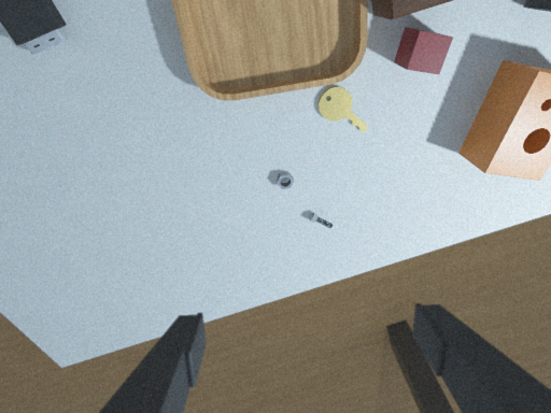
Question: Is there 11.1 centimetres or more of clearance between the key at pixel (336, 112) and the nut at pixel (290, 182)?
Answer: No.

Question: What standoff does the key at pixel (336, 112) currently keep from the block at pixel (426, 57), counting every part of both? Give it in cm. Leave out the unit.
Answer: 3.8

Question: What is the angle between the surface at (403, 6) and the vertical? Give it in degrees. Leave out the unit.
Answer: 90

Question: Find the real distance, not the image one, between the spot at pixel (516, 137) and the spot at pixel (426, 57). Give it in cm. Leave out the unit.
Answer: 9.3

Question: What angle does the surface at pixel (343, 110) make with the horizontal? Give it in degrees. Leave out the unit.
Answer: 1

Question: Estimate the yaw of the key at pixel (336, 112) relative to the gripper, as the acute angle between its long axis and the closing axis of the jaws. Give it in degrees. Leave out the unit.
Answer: 51

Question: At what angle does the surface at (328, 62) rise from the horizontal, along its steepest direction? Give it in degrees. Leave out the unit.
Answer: 0

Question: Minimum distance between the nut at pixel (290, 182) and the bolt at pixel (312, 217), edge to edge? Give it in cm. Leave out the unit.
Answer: 3.6

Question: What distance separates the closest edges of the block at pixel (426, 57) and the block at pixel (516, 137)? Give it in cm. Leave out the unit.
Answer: 6.0

